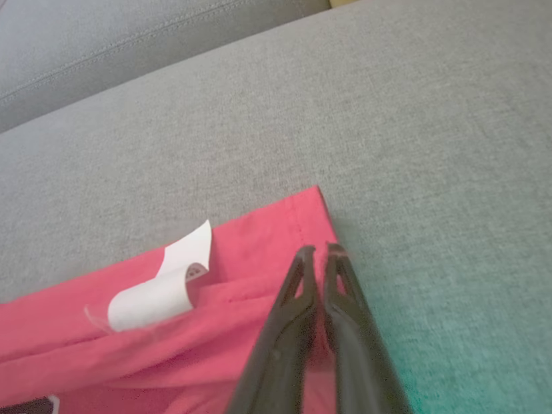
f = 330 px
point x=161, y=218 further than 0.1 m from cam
Yes
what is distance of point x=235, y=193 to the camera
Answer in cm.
The camera is 17.8 cm from point x=235, y=193.
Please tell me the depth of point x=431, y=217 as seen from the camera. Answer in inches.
Roughly 5.5 in.
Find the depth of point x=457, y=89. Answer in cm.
17.2 cm from the camera.
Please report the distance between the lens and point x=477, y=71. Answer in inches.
Somewhere near 6.9 in.
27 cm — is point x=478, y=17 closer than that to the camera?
Yes
